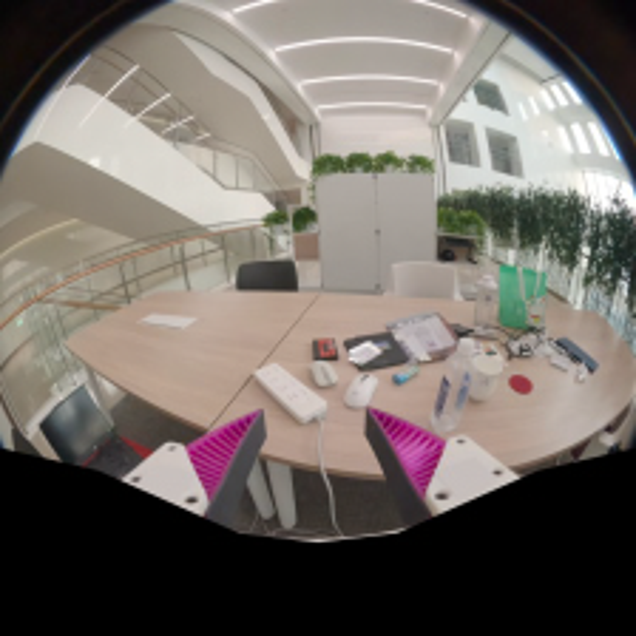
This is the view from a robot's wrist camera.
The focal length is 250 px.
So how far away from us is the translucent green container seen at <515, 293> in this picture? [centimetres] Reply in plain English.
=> The translucent green container seen at <515, 293> has a depth from the camera of 78.4 cm.
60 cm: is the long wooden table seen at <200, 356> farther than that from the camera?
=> yes
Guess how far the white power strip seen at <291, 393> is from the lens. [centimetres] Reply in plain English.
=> The distance between the lens and the white power strip seen at <291, 393> is 57.2 cm.
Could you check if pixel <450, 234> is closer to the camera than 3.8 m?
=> yes
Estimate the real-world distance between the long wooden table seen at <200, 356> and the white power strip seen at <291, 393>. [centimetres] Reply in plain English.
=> Measured point to point, the long wooden table seen at <200, 356> and the white power strip seen at <291, 393> are 41.8 cm apart.
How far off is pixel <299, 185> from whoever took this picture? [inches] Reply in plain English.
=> From the lens, pixel <299, 185> is about 281.6 in away.
